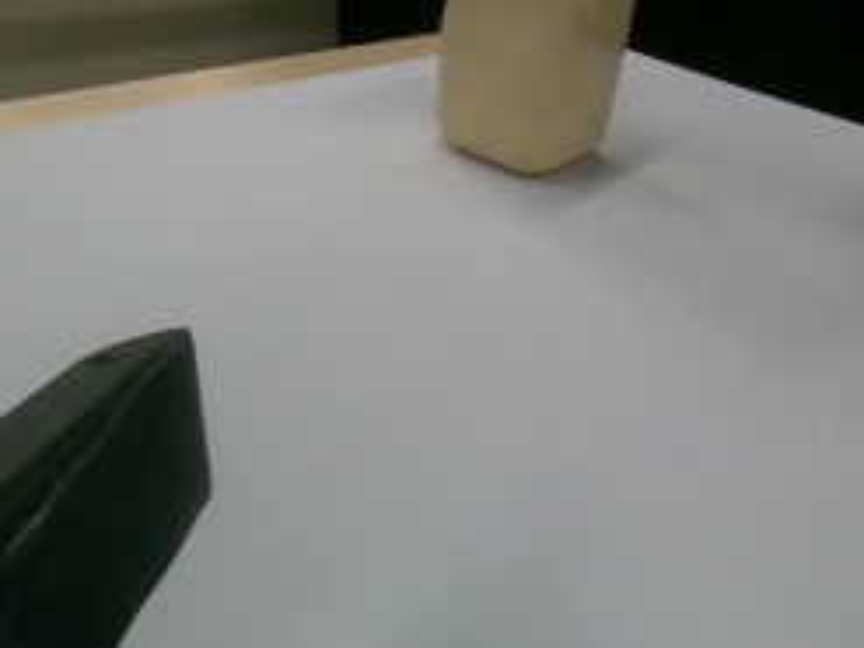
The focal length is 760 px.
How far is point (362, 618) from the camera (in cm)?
18.6
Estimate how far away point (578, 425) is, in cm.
25.4
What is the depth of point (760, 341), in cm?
31.1
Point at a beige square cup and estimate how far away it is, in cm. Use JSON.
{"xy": [536, 12], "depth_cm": 36.4}
